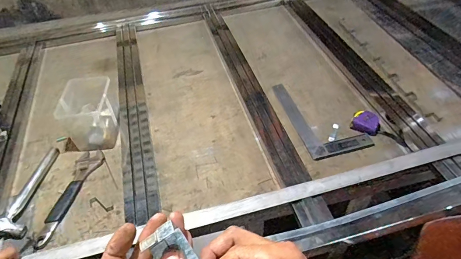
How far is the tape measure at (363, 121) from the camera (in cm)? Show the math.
Edge pixels: (352, 117), (380, 127)
Actual size across the line of sight ≈ 8.8 cm
Apparent size = √((380 − 352)² + (127 − 117)²) = 30 px
Focal length ≈ 320 px
Distance = focal length × actual size / apparent size = 320 × 8.8 / 30 = 93.9 cm
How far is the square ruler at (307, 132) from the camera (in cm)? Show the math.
Edge pixels: (273, 86), (373, 146)
Actual size across the line of sight ≈ 36.5 cm
Apparent size = √((373 − 273)² + (146 − 86)²) = 117 px
Distance = focal length × actual size / apparent size = 320 × 36.5 / 117 = 99.8 cm
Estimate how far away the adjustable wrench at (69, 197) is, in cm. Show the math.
Edge pixels: (100, 150), (33, 247)
Actual size across the line of sight ≈ 31.0 cm
Apparent size = √((100 − 33)² + (247 − 150)²) = 118 px
Distance = focal length × actual size / apparent size = 320 × 31.0 / 118 = 84.1 cm
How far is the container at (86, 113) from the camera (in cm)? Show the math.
Edge pixels: (86, 77), (86, 151)
Actual size across the line of sight ≈ 22.1 cm
Apparent size = 151 − 77 = 74 px
Distance = focal length × actual size / apparent size = 320 × 22.1 / 74 = 95.6 cm
